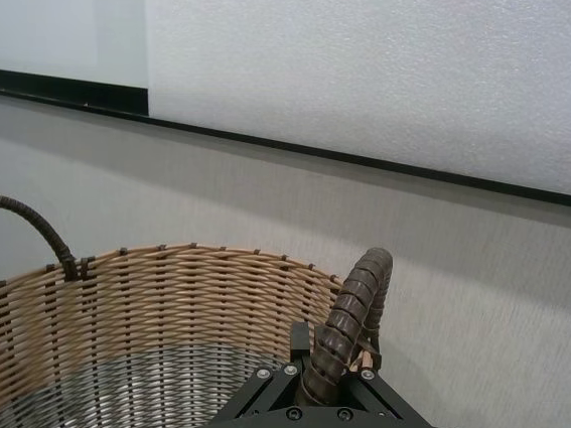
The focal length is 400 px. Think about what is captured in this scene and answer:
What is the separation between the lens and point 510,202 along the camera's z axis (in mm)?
445

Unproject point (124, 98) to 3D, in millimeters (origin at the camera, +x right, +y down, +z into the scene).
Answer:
(-308, -221, 761)

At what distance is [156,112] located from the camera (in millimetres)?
702

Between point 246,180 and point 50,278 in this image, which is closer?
point 50,278

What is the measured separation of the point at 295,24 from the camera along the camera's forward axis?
1.704 feet

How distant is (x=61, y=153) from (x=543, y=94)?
960 mm

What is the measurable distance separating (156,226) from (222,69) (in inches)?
13.84

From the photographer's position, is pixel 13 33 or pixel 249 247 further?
pixel 13 33

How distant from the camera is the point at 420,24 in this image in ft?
1.436

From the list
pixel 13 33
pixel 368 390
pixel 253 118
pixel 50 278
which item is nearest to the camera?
pixel 368 390

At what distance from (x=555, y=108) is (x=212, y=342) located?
0.445 meters

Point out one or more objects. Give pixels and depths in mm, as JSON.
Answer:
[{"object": "handle", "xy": [354, 303], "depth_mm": 140}]

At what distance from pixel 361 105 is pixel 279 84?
0.409 ft

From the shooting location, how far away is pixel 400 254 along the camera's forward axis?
1.739 ft

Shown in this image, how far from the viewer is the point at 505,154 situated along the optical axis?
0.421 meters

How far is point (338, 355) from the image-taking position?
5.11 inches

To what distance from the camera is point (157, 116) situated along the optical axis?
70.3 cm

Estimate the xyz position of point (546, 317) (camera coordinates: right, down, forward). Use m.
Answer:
(0.300, 0.119, 0.450)
